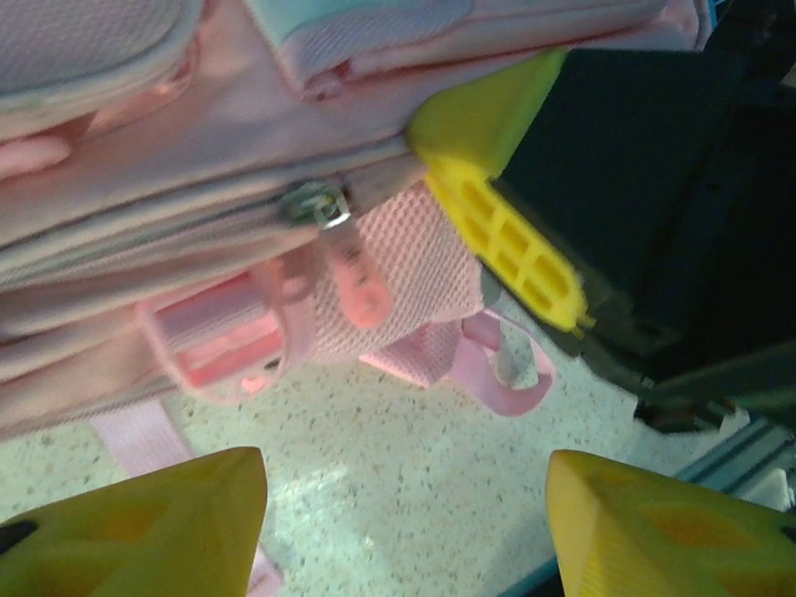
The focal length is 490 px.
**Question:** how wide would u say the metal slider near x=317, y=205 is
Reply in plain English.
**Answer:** Approximately 0.016 m.

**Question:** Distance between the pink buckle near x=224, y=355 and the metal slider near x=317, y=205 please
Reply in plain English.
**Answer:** Approximately 0.047 m.

